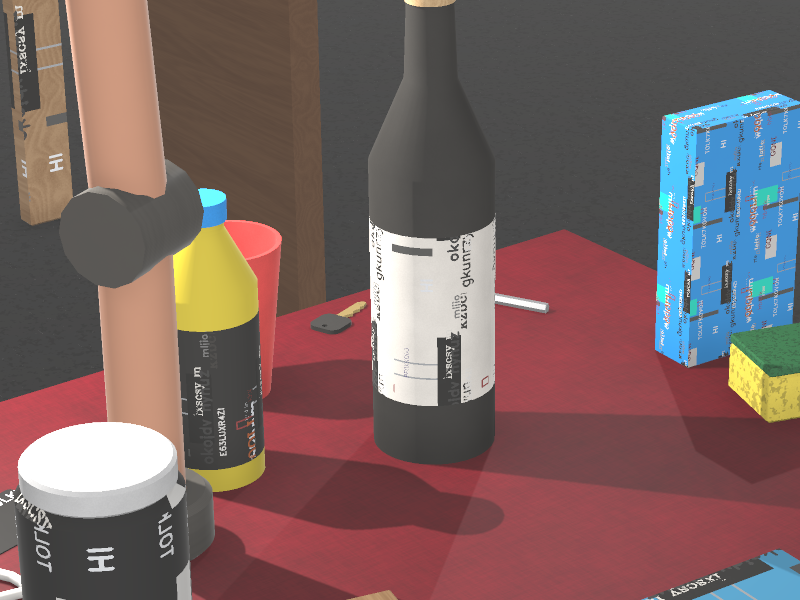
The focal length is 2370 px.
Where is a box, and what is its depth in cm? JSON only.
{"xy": [726, 223], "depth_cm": 154.9}
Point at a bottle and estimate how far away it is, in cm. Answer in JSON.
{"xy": [219, 354], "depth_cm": 139.1}
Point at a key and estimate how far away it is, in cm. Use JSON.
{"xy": [337, 320], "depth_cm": 164.6}
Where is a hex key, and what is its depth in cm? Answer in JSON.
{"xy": [521, 303], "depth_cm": 166.5}
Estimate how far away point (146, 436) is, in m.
1.225
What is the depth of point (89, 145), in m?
1.260
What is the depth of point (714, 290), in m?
1.563
